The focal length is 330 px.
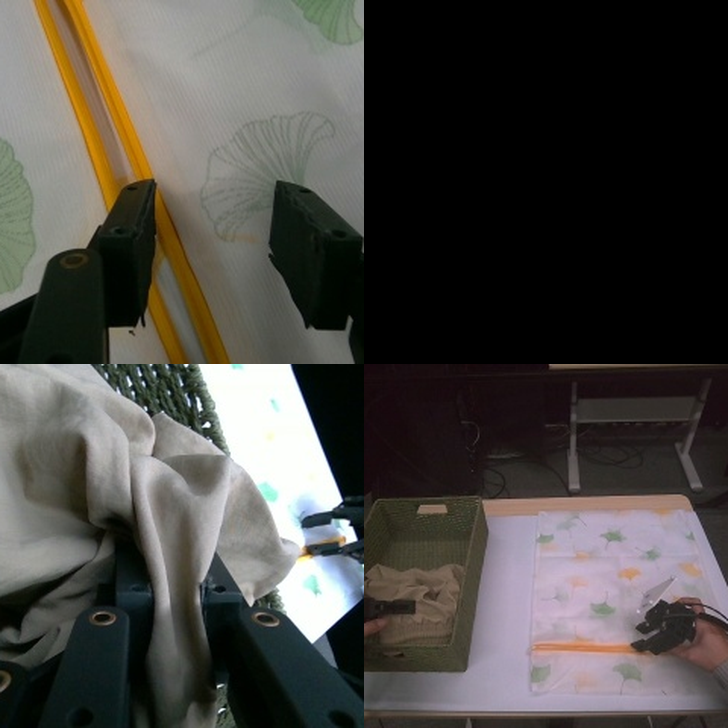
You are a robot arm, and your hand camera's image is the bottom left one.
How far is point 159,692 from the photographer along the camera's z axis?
74mm

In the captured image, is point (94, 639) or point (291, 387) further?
point (291, 387)

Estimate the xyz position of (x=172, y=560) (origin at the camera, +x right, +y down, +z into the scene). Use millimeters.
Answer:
(-3, 4, 89)

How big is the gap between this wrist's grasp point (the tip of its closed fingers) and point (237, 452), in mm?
365

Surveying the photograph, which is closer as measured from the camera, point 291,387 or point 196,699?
point 196,699

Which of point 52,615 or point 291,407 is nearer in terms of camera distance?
point 52,615

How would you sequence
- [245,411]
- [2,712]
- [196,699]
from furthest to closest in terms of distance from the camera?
[245,411], [196,699], [2,712]

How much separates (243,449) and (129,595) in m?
0.420

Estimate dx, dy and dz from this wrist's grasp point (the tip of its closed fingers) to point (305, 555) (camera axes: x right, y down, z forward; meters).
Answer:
(0.180, 0.006, 0.384)

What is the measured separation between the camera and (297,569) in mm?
469

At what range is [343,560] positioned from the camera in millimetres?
591

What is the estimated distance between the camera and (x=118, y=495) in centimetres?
9.1

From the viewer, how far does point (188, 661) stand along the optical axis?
7.8 cm

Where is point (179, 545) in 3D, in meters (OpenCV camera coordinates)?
(-0.001, 0.000, 0.090)

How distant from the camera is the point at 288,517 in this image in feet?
1.618

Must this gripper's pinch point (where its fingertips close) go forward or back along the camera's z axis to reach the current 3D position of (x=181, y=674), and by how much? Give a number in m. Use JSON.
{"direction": "back", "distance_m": 0.037}

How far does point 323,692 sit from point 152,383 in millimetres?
191

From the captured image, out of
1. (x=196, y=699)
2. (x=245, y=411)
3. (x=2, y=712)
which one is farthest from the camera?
(x=245, y=411)

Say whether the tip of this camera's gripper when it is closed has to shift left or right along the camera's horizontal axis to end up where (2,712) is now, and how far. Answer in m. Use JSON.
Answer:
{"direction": "left", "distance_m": 0.020}

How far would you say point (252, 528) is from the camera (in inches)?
5.02

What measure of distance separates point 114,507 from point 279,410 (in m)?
0.574

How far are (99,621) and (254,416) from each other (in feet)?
1.656

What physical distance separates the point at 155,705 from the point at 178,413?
16.1cm

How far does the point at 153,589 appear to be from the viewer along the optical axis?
82mm

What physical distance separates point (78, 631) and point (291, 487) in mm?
515

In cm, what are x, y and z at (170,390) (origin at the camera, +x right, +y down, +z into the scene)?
(-0.7, -9.0, 19.1)

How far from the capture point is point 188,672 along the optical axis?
0.077 meters
